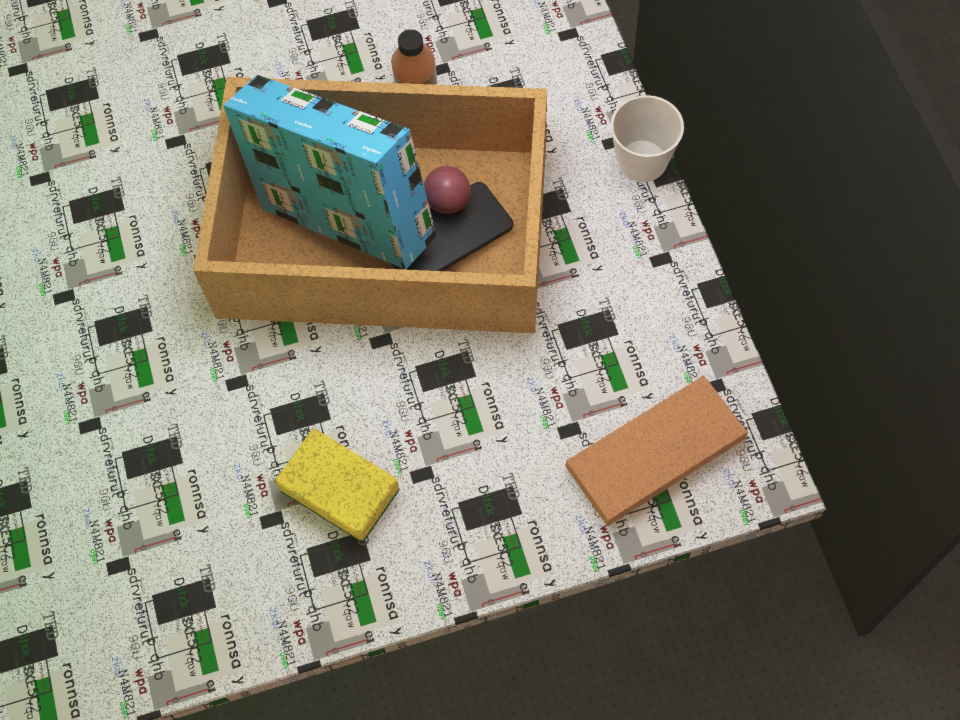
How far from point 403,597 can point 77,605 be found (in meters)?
0.36

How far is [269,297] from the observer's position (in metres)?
1.57

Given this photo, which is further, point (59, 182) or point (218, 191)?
point (59, 182)

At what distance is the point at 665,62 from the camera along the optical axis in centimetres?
249.7

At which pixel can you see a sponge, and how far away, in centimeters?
[338, 485], 150.3 centimeters

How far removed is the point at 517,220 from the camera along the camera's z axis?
1669 mm

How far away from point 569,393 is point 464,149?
0.35 m

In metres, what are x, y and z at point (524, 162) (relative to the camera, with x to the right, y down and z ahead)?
(0.055, -0.245, 1.702)

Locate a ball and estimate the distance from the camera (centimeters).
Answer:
(447, 189), 159.9 centimeters

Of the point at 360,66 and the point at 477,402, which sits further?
the point at 360,66

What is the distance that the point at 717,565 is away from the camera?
2.42 metres

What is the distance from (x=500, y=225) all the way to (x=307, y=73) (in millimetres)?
345

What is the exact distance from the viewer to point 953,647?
2.34m

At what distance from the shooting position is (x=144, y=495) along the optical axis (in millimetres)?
1543

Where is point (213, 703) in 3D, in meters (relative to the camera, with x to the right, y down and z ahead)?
(-0.283, 0.365, 1.459)

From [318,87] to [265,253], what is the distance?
20.9cm

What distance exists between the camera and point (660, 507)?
4.977ft

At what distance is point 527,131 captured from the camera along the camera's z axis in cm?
166.5

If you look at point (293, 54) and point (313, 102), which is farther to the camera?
point (293, 54)
